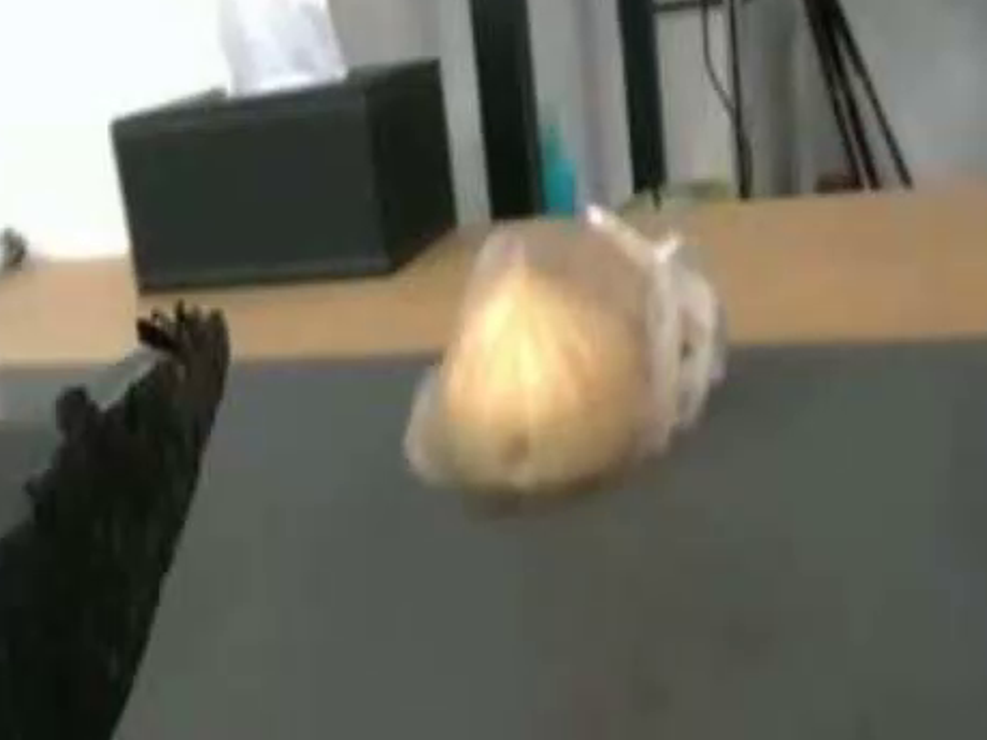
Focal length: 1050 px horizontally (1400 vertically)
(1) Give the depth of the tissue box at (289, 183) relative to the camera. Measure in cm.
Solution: Approximately 69.2 cm.
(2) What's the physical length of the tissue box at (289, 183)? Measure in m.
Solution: It measures roughly 0.224 m.
